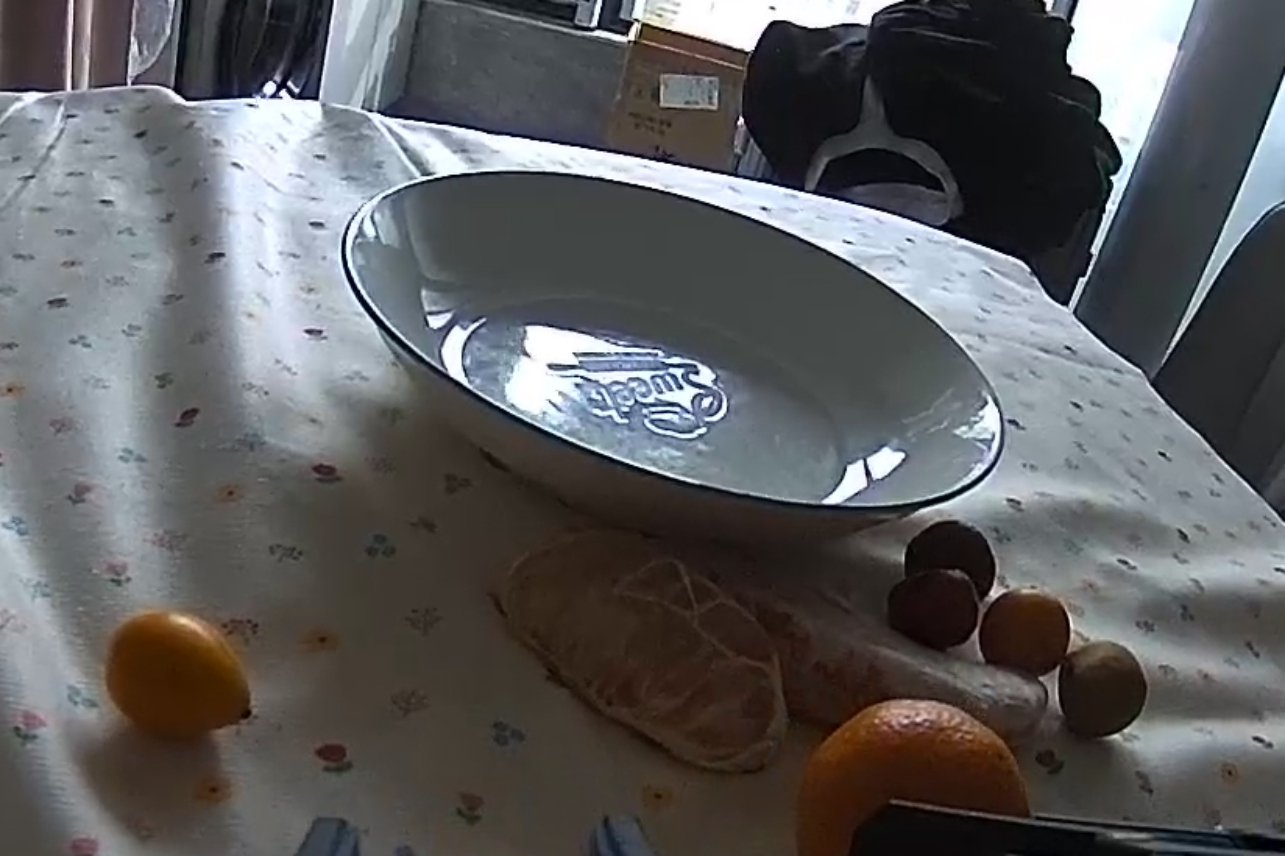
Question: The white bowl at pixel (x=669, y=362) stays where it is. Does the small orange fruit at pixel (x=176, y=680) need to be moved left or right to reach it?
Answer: right

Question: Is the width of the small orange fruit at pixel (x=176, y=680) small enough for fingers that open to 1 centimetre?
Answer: nope

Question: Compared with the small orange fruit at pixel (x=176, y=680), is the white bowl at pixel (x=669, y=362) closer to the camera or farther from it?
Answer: farther

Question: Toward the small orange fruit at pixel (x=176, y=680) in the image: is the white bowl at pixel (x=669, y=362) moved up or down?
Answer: down

